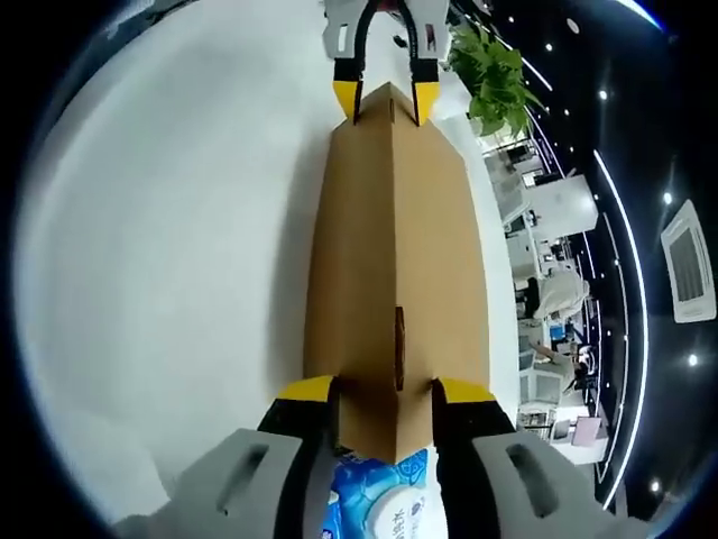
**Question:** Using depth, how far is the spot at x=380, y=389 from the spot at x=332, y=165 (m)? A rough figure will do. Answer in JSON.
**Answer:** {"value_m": 0.19}

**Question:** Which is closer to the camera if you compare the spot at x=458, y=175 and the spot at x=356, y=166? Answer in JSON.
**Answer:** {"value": "spot at x=356, y=166"}

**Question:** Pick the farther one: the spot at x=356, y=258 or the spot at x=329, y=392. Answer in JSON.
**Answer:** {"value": "spot at x=356, y=258"}

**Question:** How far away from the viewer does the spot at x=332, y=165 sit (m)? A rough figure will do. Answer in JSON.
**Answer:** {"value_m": 0.20}

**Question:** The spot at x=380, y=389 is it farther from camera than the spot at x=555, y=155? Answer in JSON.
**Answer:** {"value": false}

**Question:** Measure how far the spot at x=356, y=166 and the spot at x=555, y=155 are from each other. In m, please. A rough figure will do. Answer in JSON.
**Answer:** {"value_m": 6.30}

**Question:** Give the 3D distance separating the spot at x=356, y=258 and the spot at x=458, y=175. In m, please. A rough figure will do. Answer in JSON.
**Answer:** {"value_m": 0.16}

